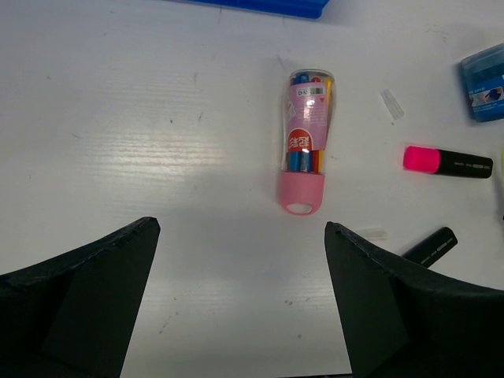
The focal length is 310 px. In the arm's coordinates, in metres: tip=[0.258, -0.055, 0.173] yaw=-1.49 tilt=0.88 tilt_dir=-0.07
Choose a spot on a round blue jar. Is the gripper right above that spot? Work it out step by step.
Round blue jar: pixel (483, 67)
Spot straight below the gripper: (217, 206)
Error right in the picture ≈ 0.261 m
Error up in the picture ≈ 0.140 m
Picture right, in the arm's axes = (cos(yaw), sin(yaw)) = (cos(-1.49), sin(-1.49)) = (0.081, -0.997)
Picture up, in the arm's axes = (-sin(yaw), cos(yaw)) = (0.997, 0.081)
Move = error right · picture right + error up · picture up = 0.261 · (0.081, -0.997) + 0.140 · (0.997, 0.081) = (0.161, -0.249) m
Goal = tip + move = (0.258, -0.055) + (0.161, -0.249) = (0.419, -0.304) m
Length of the move = √(0.161² + (-0.249)²) = 0.297 m
Lined up (within 0.02 m)? 0.297 ≥ 0.02, so no
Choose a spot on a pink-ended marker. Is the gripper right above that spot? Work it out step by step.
Pink-ended marker: pixel (420, 159)
Spot straight below the gripper: (217, 206)
Error right in the picture ≈ 0.213 m
Error up in the picture ≈ 0.049 m
Picture right, in the arm's axes = (cos(yaw), sin(yaw)) = (cos(-1.49), sin(-1.49)) = (0.081, -0.997)
Picture up, in the arm's axes = (-sin(yaw), cos(yaw)) = (0.997, 0.081)
Move = error right · picture right + error up · picture up = 0.213 · (0.081, -0.997) + 0.049 · (0.997, 0.081) = (0.066, -0.208) m
Goal = tip + move = (0.258, -0.055) + (0.066, -0.208) = (0.324, -0.263) m
Length of the move = √(0.066² + (-0.208)²) = 0.218 m
Lined up (within 0.02 m)? 0.218 ≥ 0.02, so no
